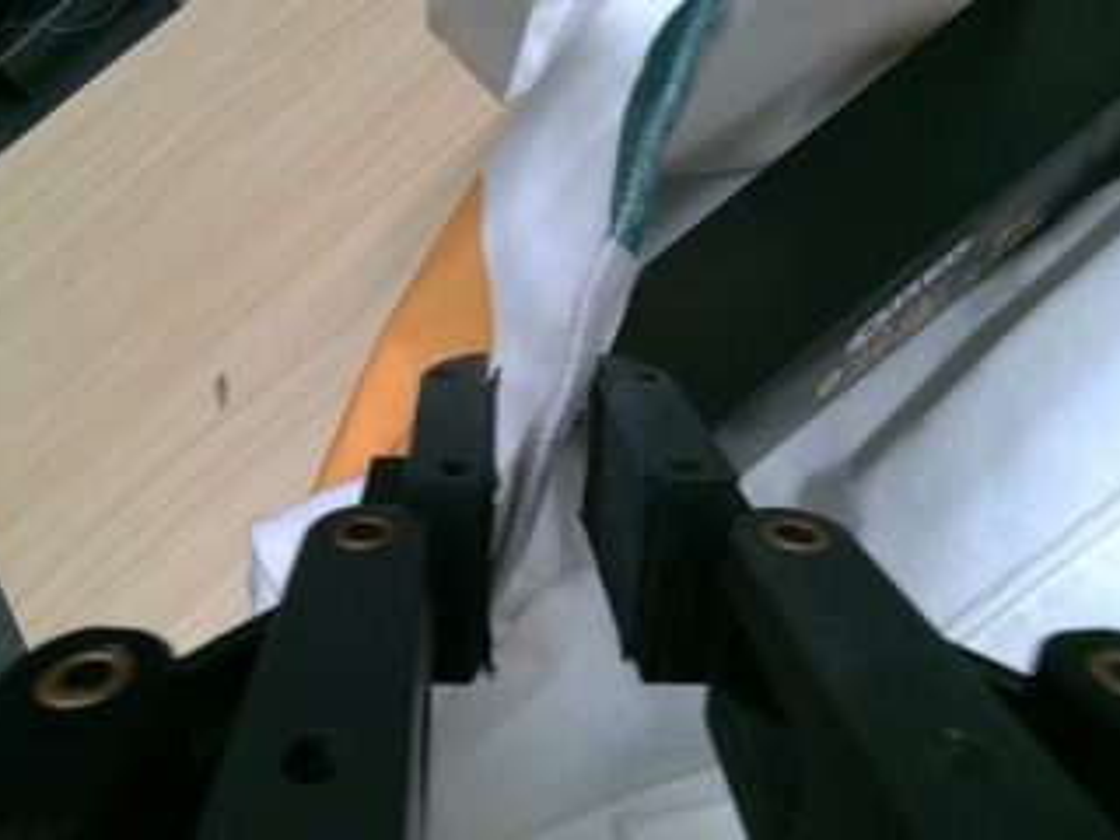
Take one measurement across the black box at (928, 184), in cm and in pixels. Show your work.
Actual span ≈ 6.1 cm
Edge pixels: (858, 97), (992, 264)
Apparent span = √((992 - 858)² + (264 - 97)²) = 214 px
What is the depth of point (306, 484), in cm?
27.1
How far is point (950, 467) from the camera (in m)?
0.19
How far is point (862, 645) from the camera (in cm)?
6.0
